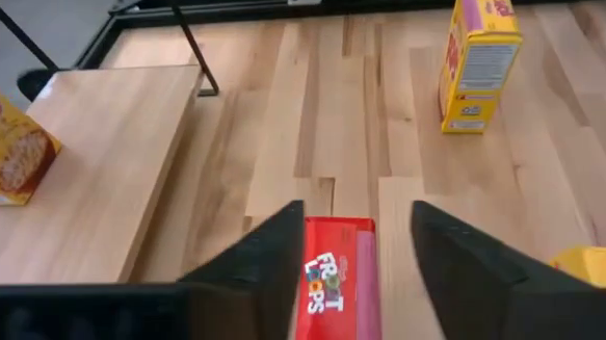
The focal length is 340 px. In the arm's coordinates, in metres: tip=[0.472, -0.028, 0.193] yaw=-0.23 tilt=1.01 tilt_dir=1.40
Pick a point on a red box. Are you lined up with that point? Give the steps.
Red box: pixel (338, 277)
Where the gripper would land if lowered straight down: (363, 282)
Offset right in the image ~ -0.013 m
Offset up in the image ~ 0.002 m
Image right, in the arm's axes = (cos(yaw), sin(yaw)) = (cos(-0.23), sin(-0.23)) = (0.974, -0.228)
Image up, in the arm's axes = (-sin(yaw), cos(yaw)) = (0.228, 0.974)
Move = offset right * image right + offset up * image up = -0.013 * (0.974, -0.228) + 0.002 * (0.228, 0.974) = (-0.012, 0.005) m
Target = tip + move = (0.472, -0.028) + (-0.012, 0.005) = (0.460, -0.023) m
Length of the move = sqrt((-0.012)**2 + 0.005**2) = 0.013 m
Lined up (within 0.02 m)? 0.013 < 0.02, so yes
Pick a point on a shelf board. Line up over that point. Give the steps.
Shelf board: pixel (98, 183)
Where the gripper would land if lowered straight down: (363, 282)
Offset right in the image ~ -0.244 m
Offset up in the image ~ 0.121 m
Image right, in the arm's axes = (cos(yaw), sin(yaw)) = (cos(-0.23), sin(-0.23)) = (0.974, -0.228)
Image up, in the arm's axes = (-sin(yaw), cos(yaw)) = (0.228, 0.974)
Move = offset right * image right + offset up * image up = -0.244 * (0.974, -0.228) + 0.121 * (0.228, 0.974) = (-0.210, 0.173) m
Target = tip + move = (0.472, -0.028) + (-0.210, 0.173) = (0.262, 0.145) m
Length of the move = sqrt((-0.210)**2 + 0.173**2) = 0.272 m
Lined up already (within 0.02 m)? 0.272 >= 0.02, so no
